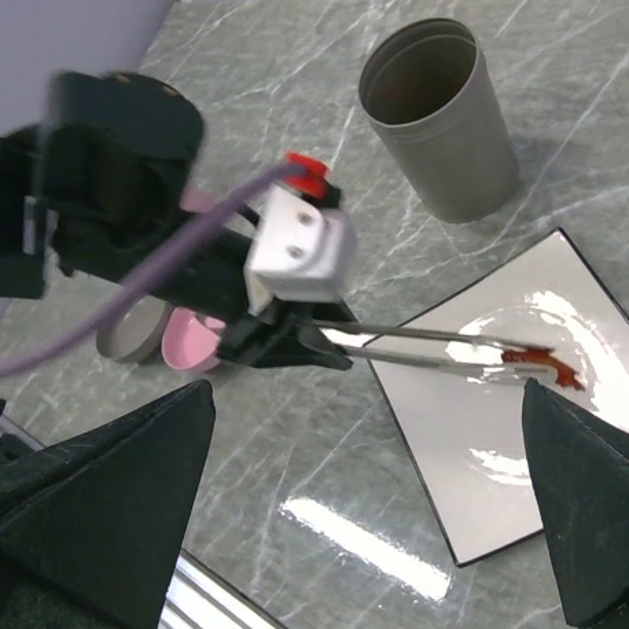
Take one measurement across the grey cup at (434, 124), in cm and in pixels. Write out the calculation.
Real span ≈ 9.8 cm
Edges: (384, 141), (497, 103)
Apparent span = √((497 − 384)² + (141 − 103)²) = 119 px
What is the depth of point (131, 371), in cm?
67.1
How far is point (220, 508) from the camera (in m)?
0.555
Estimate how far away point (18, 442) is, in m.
0.701
